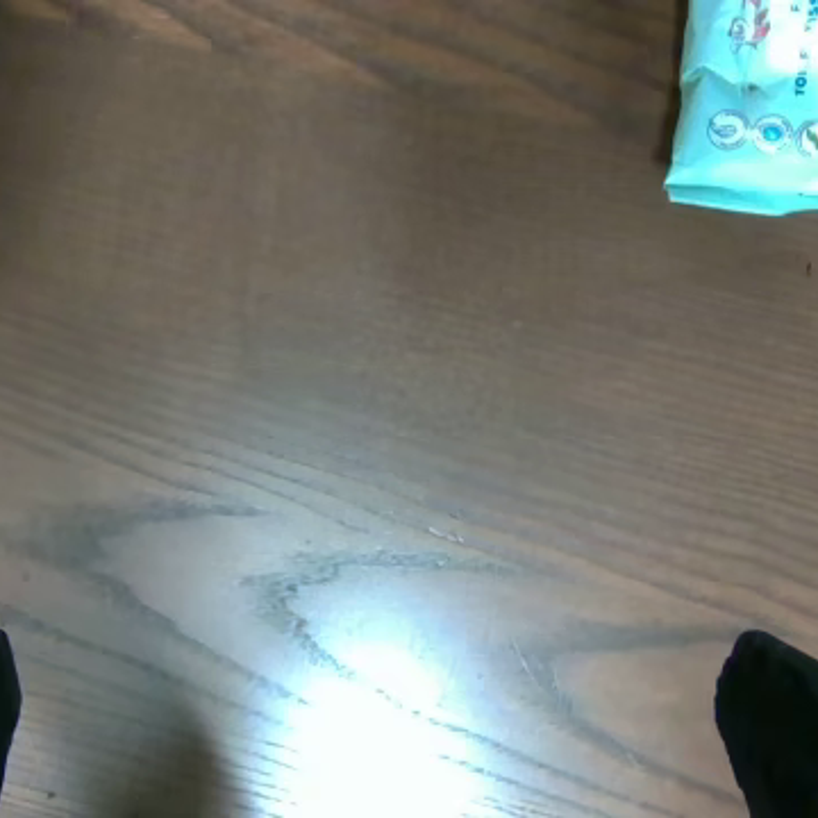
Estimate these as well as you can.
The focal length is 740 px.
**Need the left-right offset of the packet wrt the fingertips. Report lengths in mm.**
right: 151 millimetres

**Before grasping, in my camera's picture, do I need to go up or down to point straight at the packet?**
up

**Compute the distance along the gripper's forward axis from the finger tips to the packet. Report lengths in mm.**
214 millimetres

